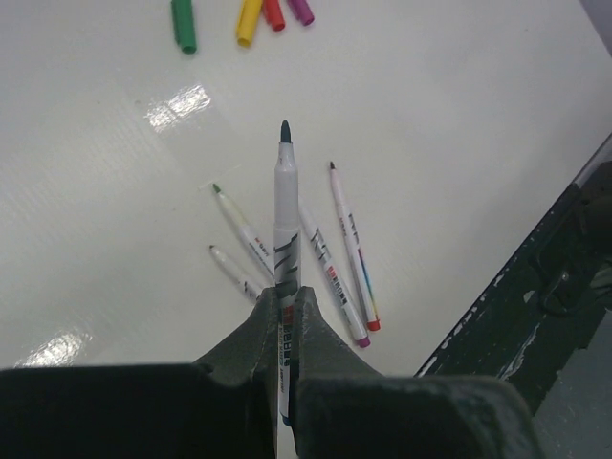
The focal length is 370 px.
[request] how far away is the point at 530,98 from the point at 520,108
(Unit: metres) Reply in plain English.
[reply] About 0.025m, straight-line.
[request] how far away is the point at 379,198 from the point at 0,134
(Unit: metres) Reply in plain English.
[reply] About 0.258m, straight-line.
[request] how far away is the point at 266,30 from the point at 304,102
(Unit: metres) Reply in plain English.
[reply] About 0.065m, straight-line.
